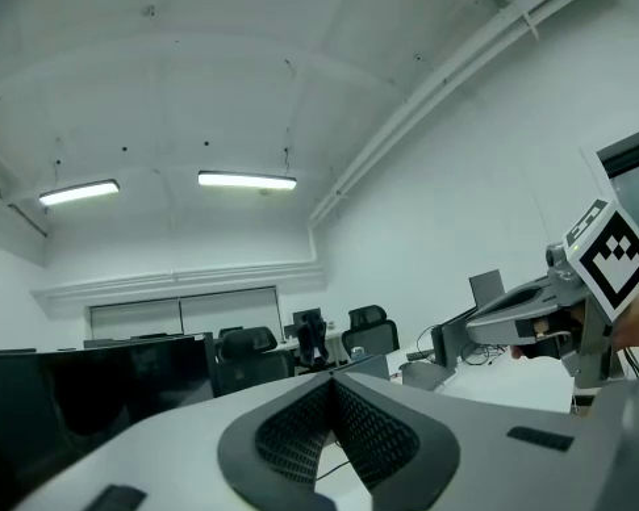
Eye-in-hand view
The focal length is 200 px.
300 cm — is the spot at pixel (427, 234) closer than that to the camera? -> Yes.
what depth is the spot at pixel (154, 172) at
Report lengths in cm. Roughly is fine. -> 230 cm.
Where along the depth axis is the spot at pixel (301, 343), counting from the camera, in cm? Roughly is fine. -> 287 cm.
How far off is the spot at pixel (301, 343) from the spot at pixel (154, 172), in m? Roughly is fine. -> 3.35 m.
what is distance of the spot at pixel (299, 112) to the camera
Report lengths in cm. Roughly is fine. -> 219 cm.
